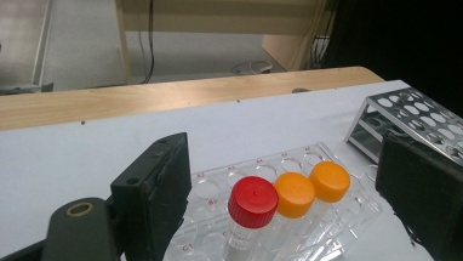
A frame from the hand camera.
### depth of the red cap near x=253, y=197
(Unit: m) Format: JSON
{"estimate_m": 0.112}

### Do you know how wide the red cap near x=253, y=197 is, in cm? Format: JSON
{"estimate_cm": 1.9}

